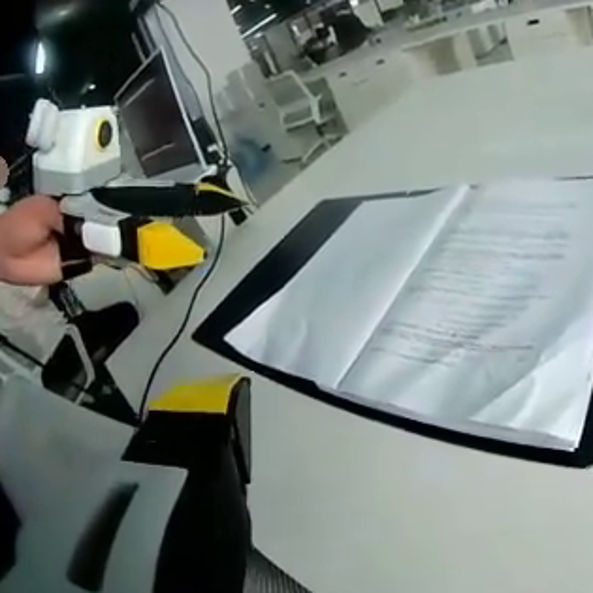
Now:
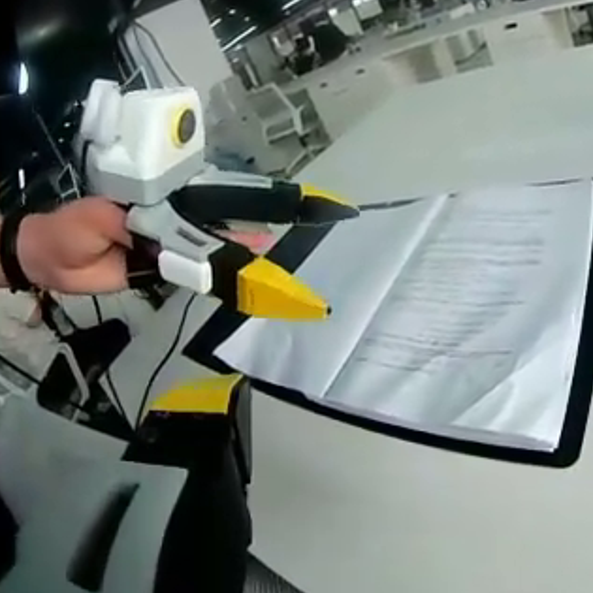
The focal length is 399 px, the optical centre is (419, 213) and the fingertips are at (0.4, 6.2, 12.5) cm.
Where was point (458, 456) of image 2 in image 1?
[474, 453]
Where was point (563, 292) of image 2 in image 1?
[587, 288]
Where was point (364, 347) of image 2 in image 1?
[380, 337]
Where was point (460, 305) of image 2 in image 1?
[481, 298]
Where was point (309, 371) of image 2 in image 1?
[323, 360]
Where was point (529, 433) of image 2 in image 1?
[550, 432]
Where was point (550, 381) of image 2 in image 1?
[573, 378]
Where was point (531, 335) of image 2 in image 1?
[554, 330]
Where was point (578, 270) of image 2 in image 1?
out of view
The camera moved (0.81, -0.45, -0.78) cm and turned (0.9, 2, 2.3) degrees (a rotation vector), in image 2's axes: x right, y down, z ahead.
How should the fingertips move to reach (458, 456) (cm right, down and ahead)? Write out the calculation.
Match in image 1: (474, 453)
Lens distortion: too large to triangulate
Depth by eye ≈ 22.0 cm
Right of the camera ≈ 2.5 cm
Down from the camera ≈ 15.5 cm
From the fingertips = (right, down, depth) - fingertips = (2.5, 15.5, 22.0) - (0.4, 6.2, 12.5) = (2.1, 9.3, 9.5) cm
Would closing now pinch that exact spot? no
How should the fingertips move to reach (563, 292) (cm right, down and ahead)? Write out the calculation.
Match in image 1: (587, 288)
Lens distortion: too large to triangulate
Depth by eye ≈ 29.2 cm
Right of the camera ≈ 11.2 cm
Down from the camera ≈ 6.1 cm
From the fingertips = (right, down, depth) - fingertips = (11.2, 6.1, 29.2) - (0.4, 6.2, 12.5) = (10.8, -0.1, 16.7) cm
Would closing now pinch that exact spot? no
